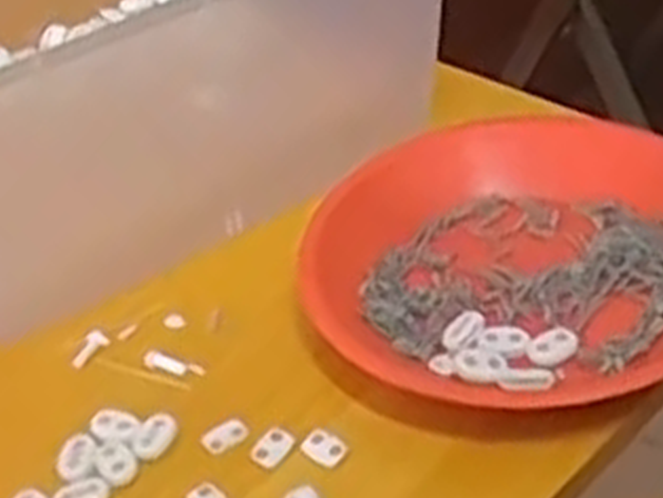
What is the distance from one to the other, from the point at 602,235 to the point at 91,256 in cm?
23.5

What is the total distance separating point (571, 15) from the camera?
1135 mm

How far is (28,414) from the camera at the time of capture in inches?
23.67

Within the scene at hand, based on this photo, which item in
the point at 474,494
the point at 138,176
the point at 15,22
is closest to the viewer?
the point at 474,494

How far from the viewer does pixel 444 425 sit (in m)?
0.562

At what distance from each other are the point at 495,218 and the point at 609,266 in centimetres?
6.9

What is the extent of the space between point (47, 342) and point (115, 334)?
0.103 ft

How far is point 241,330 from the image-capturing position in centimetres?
61.5

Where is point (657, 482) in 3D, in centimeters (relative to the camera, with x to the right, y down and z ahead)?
(26.5, 18.8, 113.6)

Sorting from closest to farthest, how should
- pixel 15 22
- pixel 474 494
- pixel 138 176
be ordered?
pixel 474 494
pixel 138 176
pixel 15 22

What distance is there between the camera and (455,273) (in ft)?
2.059

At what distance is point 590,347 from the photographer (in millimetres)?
577

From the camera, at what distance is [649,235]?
24.81 inches

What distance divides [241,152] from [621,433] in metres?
0.225

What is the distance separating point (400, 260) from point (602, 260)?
0.092 meters

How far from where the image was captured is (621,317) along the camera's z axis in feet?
1.929

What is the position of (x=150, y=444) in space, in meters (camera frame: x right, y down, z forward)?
(-0.073, 0.079, 0.570)

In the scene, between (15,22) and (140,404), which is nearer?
(140,404)

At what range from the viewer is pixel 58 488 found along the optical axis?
0.555 m

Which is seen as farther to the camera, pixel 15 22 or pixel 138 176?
pixel 15 22

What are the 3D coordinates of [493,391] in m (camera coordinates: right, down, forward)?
(0.065, 0.057, 0.562)

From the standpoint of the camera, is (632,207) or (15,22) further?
(15,22)

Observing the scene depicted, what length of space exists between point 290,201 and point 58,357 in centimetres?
13.5
